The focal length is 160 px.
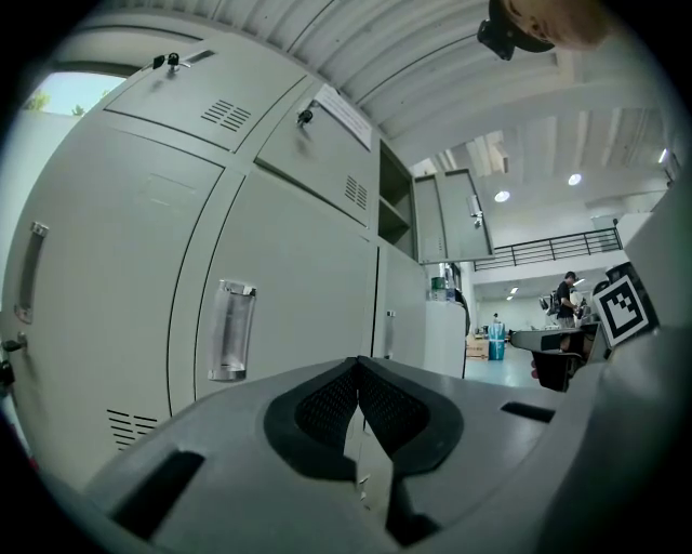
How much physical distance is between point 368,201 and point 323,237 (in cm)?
18.1

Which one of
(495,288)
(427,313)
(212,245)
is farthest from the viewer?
(495,288)

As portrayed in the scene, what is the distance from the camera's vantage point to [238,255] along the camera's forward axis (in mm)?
172

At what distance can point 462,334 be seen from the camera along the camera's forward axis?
0.73 m

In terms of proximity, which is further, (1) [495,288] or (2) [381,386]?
(1) [495,288]

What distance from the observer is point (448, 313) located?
21.29 inches

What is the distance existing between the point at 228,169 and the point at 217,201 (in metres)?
0.05

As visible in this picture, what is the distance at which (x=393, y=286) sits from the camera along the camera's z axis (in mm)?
393

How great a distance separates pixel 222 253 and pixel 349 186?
28.2 cm

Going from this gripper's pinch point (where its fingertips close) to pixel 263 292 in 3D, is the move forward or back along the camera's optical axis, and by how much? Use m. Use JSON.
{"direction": "forward", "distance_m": 0.078}

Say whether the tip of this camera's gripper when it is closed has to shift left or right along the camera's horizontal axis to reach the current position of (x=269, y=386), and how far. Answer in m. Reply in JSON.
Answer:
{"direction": "left", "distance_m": 0.049}

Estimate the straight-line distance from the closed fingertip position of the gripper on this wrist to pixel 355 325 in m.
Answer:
0.19

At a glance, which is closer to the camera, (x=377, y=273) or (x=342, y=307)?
(x=342, y=307)

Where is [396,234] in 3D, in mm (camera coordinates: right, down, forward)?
(202, -190, 692)

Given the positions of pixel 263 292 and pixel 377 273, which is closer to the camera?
pixel 263 292

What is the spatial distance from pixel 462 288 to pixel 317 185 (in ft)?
17.53

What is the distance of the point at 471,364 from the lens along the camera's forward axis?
8.858 feet

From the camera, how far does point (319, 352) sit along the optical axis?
0.23m

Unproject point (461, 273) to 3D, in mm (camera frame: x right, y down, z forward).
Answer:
(3390, -132, 4451)

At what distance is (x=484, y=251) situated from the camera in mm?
446

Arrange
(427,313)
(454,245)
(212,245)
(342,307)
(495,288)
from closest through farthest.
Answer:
(212,245) → (342,307) → (454,245) → (427,313) → (495,288)

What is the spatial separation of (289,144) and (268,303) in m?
0.27

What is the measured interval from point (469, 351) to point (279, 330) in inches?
175.48

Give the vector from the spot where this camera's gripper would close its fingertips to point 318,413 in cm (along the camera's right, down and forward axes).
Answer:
(-2.3, 1.2, -4.6)

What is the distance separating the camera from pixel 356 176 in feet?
1.15

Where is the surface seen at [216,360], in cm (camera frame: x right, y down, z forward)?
(-14.4, 9.0, 13.7)

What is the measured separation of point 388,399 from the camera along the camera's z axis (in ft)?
0.24
